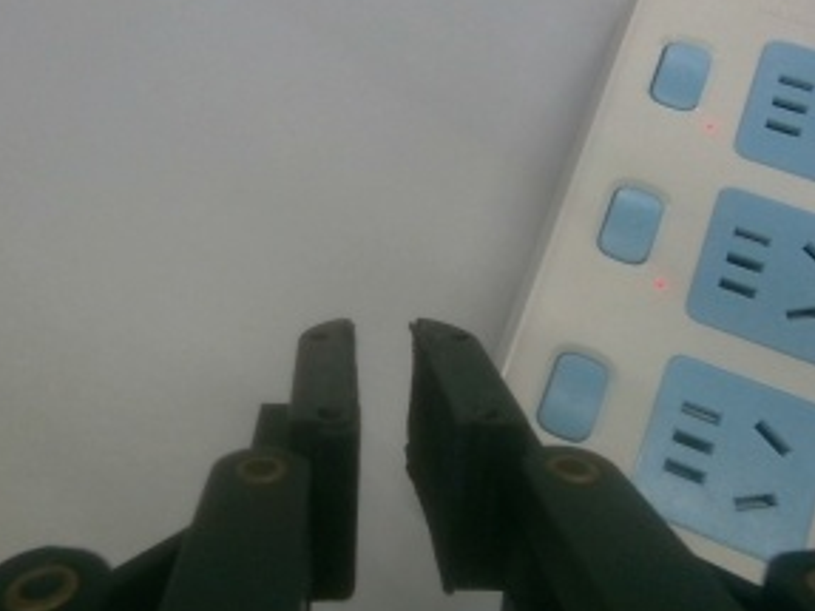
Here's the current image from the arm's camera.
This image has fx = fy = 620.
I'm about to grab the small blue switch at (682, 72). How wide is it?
About 1.2 cm
